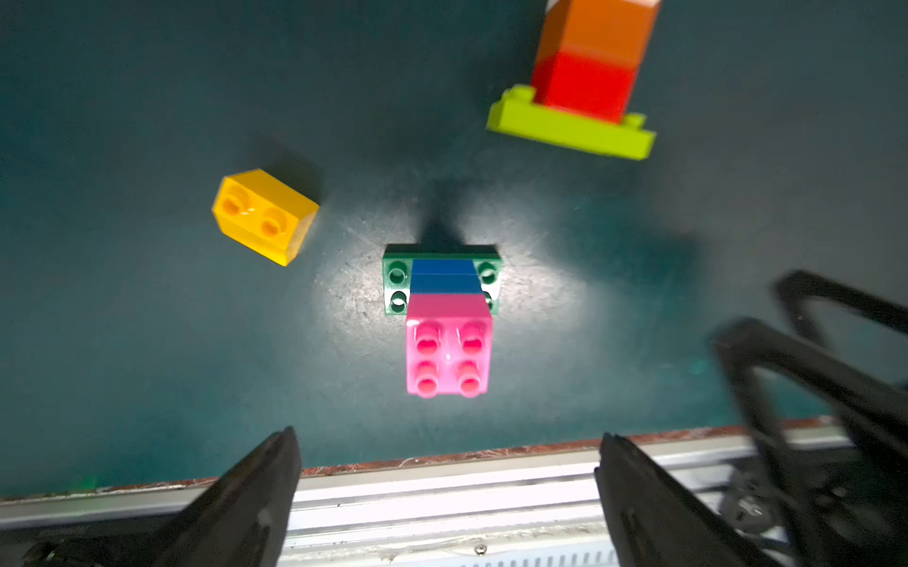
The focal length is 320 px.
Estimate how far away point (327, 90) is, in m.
0.145
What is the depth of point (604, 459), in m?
0.096
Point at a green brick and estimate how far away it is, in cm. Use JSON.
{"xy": [395, 261], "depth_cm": 16.5}
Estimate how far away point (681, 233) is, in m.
0.177
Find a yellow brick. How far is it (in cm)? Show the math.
Pixel: (263, 213)
Edges: (244, 245), (279, 181)
Apparent span = sqrt((279 - 244)**2 + (245 - 181)**2) = 73 px
Actual span ~ 3.2 cm
Depth = focal length * actual span / apparent span = 320 * 3.2 / 73 = 14.0 cm
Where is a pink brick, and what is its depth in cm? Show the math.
Pixel: (449, 322)
Edges: (406, 345), (491, 345)
Apparent span = 491 - 406 = 85 px
Actual span ~ 3.3 cm
Depth = focal length * actual span / apparent span = 320 * 3.3 / 85 = 12.4 cm
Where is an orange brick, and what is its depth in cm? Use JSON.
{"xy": [603, 30], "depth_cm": 11.7}
